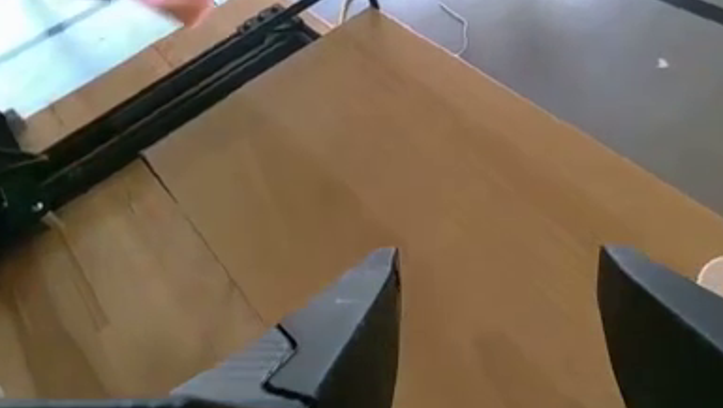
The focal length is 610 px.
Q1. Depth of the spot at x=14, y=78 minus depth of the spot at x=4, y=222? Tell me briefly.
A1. About 1.985 m further away.

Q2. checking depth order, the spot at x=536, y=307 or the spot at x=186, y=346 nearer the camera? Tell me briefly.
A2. The spot at x=536, y=307 is closer.

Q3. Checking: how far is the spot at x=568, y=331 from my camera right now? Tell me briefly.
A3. About 0.271 m.

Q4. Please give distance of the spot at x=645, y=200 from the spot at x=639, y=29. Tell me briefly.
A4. Around 1.730 m.

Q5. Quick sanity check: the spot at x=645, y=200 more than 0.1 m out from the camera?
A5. yes

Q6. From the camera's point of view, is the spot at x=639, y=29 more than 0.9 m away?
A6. yes

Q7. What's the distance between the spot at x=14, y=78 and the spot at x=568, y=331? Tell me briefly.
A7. About 2.826 m.

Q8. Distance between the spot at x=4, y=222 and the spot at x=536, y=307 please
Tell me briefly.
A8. It's about 0.546 m.

